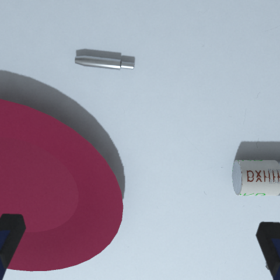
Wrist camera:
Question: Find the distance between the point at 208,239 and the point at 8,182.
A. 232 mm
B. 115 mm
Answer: A.

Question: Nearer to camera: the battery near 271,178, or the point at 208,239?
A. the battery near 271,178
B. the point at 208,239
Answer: A.

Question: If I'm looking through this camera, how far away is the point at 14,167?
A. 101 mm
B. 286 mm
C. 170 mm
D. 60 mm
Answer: B.

